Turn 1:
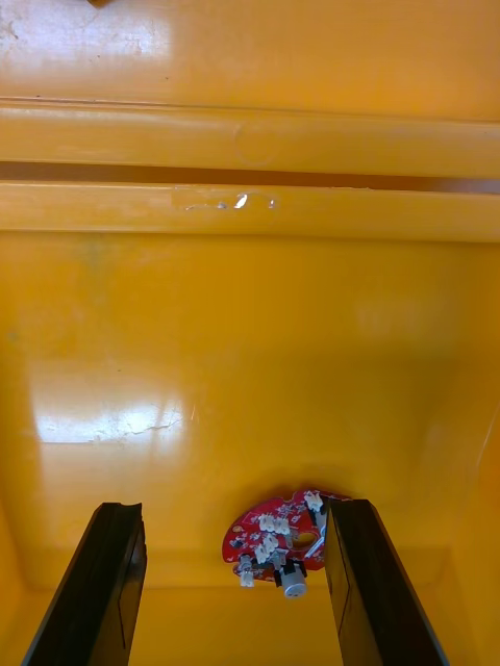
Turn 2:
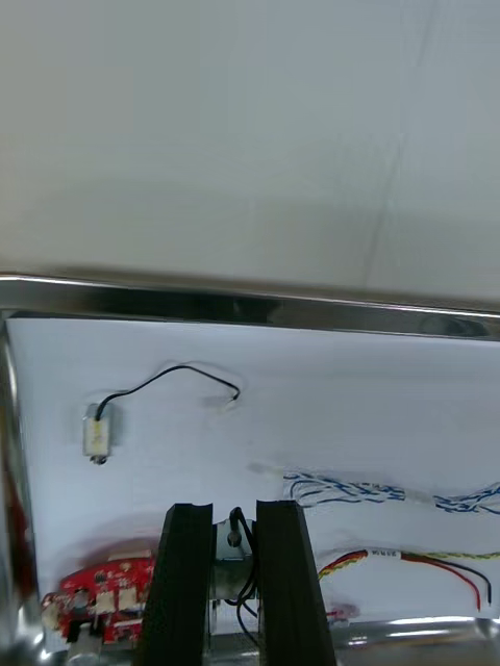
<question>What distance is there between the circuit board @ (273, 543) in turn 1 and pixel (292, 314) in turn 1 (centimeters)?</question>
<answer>14.7 cm</answer>
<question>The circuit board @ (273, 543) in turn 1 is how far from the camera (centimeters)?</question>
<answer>I'd say 25.1 cm.</answer>
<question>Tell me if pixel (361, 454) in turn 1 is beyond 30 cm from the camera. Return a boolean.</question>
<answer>false</answer>
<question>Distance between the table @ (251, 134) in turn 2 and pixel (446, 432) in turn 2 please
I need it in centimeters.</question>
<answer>That's roughly 17.5 cm.</answer>
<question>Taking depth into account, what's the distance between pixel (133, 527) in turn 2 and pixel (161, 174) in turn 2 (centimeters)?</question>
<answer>Approximately 17.0 cm.</answer>
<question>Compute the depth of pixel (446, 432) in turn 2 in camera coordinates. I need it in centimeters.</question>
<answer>21.2 cm, roughly.</answer>
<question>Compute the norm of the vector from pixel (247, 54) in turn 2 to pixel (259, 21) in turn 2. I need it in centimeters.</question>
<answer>It's about 1.0 cm.</answer>
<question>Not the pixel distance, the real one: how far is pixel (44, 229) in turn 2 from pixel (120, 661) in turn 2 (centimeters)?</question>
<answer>About 25.0 cm, straight-line.</answer>
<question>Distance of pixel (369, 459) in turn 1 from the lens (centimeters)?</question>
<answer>I'd say 24.9 cm.</answer>
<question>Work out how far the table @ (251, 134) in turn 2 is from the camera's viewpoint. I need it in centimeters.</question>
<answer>14.6 cm.</answer>
